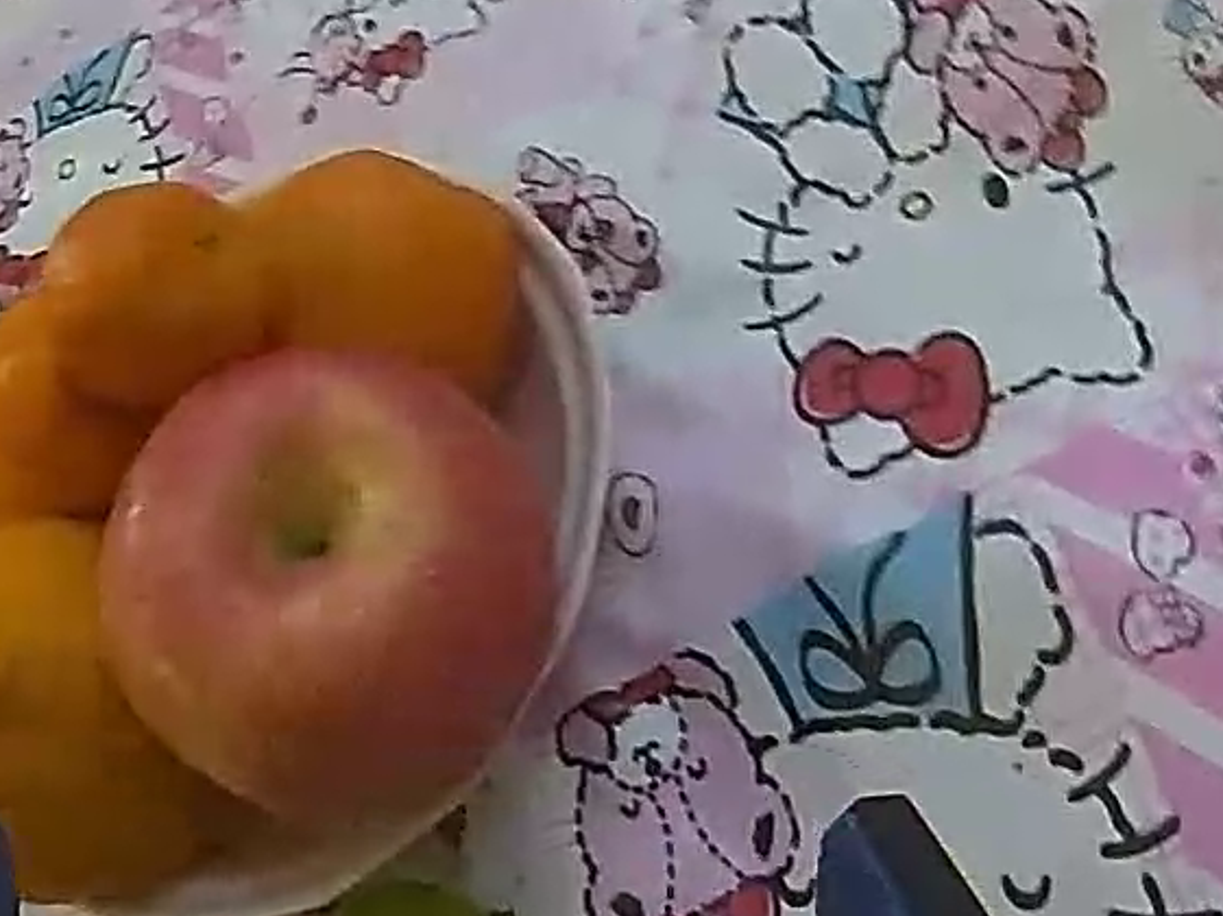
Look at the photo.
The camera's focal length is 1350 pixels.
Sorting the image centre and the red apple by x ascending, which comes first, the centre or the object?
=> the object
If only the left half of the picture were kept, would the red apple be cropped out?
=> no
